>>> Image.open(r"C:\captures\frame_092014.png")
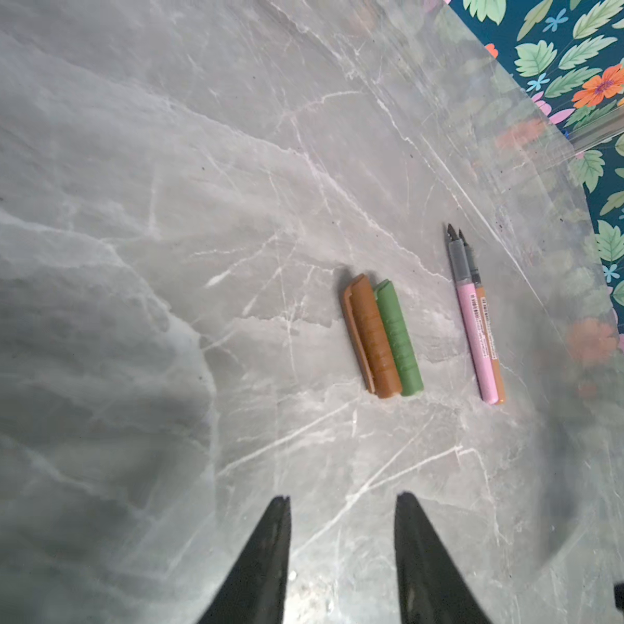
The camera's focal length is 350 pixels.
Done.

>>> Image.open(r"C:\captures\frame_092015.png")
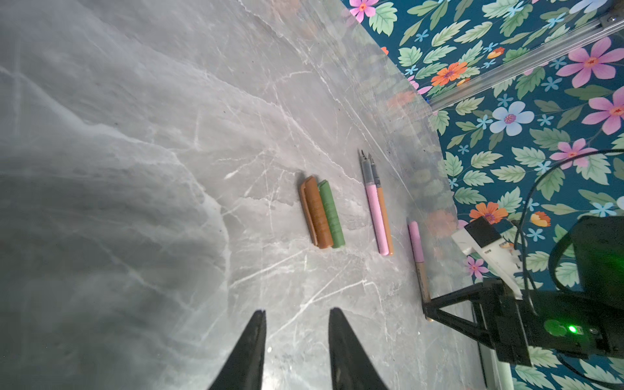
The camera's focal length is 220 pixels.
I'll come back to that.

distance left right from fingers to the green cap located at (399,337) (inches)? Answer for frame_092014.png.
1.1 to the right
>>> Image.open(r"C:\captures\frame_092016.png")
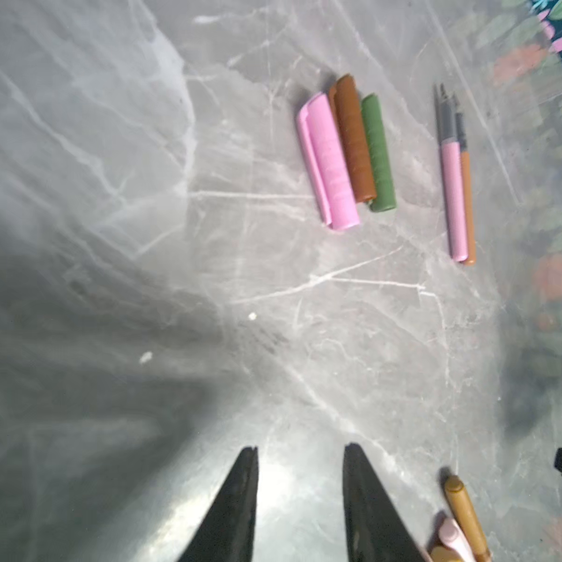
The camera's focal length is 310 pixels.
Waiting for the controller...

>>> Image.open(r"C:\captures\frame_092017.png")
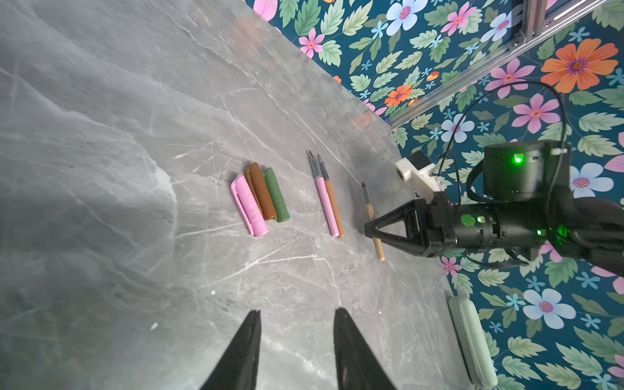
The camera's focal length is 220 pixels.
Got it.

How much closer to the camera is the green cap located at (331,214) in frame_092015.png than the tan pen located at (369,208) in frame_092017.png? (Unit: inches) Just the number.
6.9
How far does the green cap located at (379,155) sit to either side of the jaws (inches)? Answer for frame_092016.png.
1.7 to the right
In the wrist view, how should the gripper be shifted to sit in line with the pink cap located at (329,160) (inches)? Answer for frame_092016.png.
0.5 to the right, 2.8 up
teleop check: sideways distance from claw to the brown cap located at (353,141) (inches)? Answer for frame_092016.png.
1.1 to the right
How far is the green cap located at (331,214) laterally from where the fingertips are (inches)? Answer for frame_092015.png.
1.2 to the right
